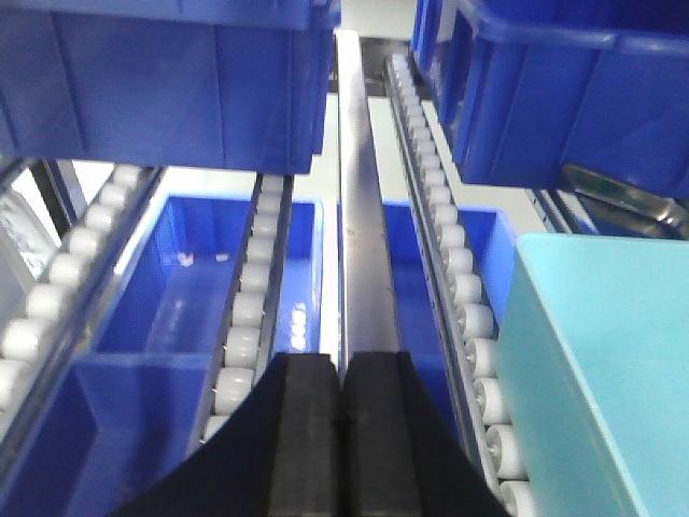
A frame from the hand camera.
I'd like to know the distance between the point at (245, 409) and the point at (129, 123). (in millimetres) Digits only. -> 486
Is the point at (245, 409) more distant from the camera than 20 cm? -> no
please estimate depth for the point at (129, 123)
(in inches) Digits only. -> 20.6
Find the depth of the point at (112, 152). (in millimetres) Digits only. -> 539
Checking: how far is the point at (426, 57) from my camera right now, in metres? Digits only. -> 0.827
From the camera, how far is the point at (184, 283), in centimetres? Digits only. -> 129.9
